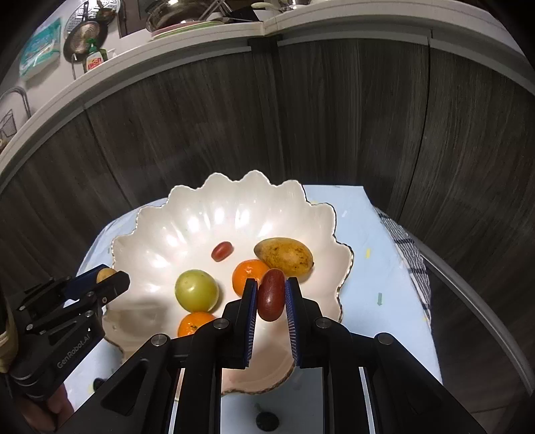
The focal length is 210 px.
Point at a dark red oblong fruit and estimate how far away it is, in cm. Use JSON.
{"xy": [271, 295], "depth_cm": 11.8}
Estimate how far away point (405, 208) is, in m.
0.301
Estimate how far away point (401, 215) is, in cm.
31.4
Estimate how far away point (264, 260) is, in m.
0.214
